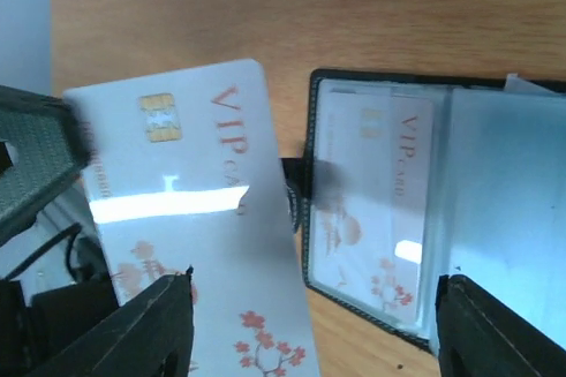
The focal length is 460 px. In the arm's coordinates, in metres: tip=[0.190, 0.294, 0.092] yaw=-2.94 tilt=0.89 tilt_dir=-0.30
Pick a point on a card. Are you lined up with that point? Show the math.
Card: at (185, 187)
Going straight down, the gripper lands at: (482, 233)
Gap right in the image: about -0.038 m
Gap up in the image: about 0.020 m
Image right, in the arm's axes = (cos(yaw), sin(yaw)) = (cos(-2.94), sin(-2.94)) = (-0.980, -0.200)
Image up, in the arm's axes = (-sin(yaw), cos(yaw)) = (0.200, -0.980)
Move = gap right * image right + gap up * image up = -0.038 * (-0.980, -0.200) + 0.020 * (0.200, -0.980) = (0.041, -0.012) m
New position = tip + move = (0.190, 0.294) + (0.041, -0.012) = (0.231, 0.282) m
Length of the move = sqrt(0.041^2 + (-0.012)^2) = 0.043 m
Lined up (within 0.02 m)? 0.043 >= 0.02, so no
